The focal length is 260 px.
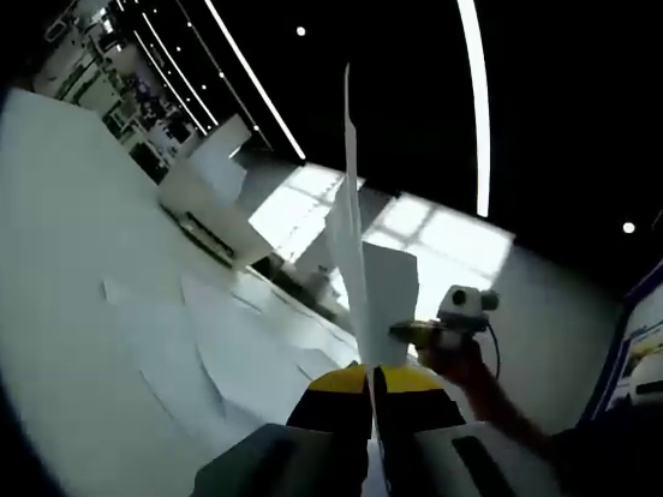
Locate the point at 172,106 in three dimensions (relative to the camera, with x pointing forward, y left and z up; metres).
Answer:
(4.687, 4.152, 3.462)

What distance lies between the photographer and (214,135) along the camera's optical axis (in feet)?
15.635

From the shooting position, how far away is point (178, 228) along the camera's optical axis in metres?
0.570

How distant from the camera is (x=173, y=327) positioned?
0.660 feet

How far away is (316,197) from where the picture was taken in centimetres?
425.1

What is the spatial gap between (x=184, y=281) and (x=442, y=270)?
2754 mm

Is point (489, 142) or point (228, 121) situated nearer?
point (489, 142)

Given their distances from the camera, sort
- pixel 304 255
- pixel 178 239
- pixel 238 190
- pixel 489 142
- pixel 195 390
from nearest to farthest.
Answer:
pixel 195 390
pixel 178 239
pixel 238 190
pixel 489 142
pixel 304 255

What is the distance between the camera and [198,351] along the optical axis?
202mm

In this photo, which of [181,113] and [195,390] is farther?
[181,113]

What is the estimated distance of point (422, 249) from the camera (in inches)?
114.65

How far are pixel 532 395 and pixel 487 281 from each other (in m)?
1.350

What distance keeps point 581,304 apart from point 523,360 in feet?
3.151

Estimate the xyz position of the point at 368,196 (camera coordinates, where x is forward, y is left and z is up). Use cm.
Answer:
(378.0, -54.8, 79.6)

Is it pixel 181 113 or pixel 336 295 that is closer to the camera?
pixel 336 295

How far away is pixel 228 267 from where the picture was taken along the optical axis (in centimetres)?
72.1

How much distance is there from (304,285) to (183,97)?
6025 millimetres

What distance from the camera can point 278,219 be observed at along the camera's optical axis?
4.339m

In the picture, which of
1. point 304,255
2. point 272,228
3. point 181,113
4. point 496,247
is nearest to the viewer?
point 496,247

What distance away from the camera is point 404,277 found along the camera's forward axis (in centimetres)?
29.1

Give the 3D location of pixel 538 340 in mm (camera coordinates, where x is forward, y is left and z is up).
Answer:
(1741, -1980, -924)

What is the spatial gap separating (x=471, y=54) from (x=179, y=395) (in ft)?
6.672

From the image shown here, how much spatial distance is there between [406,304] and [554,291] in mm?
2781
